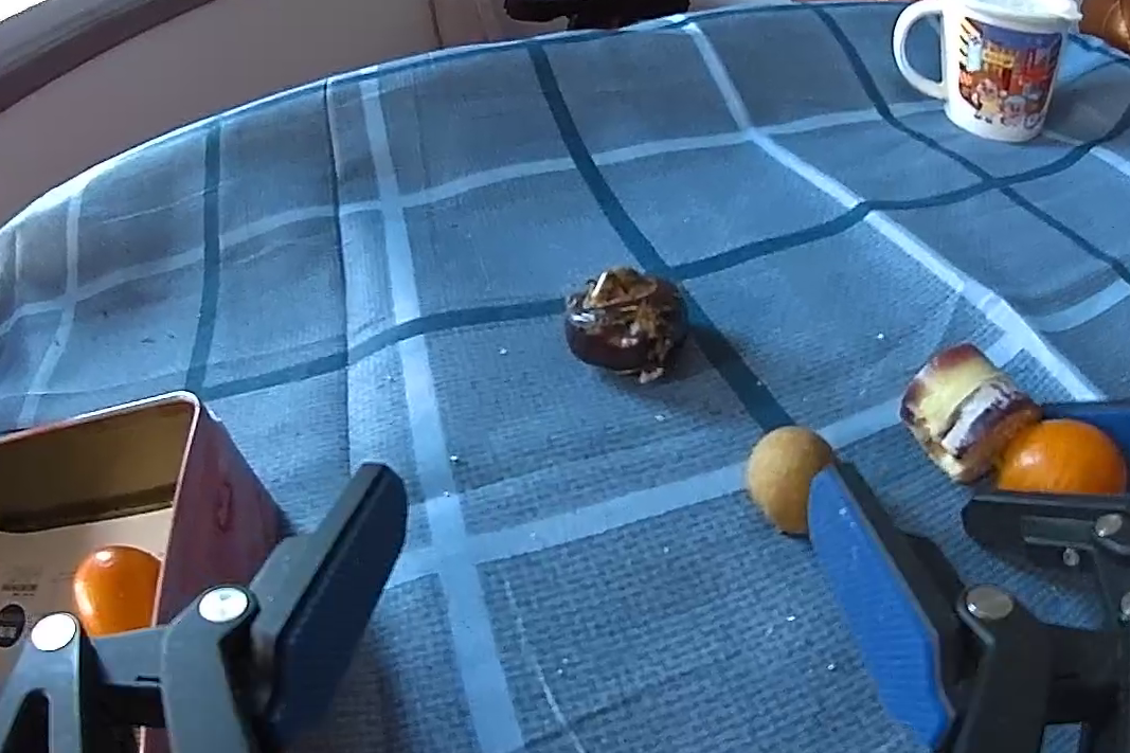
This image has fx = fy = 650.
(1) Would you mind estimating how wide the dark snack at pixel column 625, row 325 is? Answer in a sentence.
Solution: The true width of the dark snack at pixel column 625, row 325 is 4.1 cm.
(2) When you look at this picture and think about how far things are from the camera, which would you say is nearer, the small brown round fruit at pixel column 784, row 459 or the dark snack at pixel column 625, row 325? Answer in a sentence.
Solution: Weighing the small brown round fruit at pixel column 784, row 459 against the dark snack at pixel column 625, row 325 for camera distance, the nearer is the small brown round fruit.
